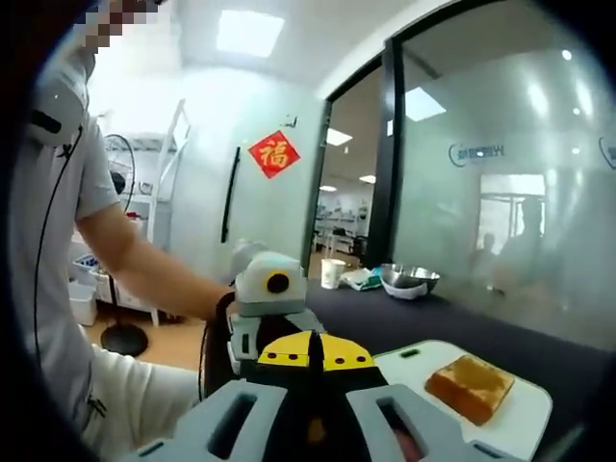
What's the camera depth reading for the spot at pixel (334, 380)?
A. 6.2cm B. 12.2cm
A
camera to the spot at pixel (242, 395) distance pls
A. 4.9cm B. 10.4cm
A
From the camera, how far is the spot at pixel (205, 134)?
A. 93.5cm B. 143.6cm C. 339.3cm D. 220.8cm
B
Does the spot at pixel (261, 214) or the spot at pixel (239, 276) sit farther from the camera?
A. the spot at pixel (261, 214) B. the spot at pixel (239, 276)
A
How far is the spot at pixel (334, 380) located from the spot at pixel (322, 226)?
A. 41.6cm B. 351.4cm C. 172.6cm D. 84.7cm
C
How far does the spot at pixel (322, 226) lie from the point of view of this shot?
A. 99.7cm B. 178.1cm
B
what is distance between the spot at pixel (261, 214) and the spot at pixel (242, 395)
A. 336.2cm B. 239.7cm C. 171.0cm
C
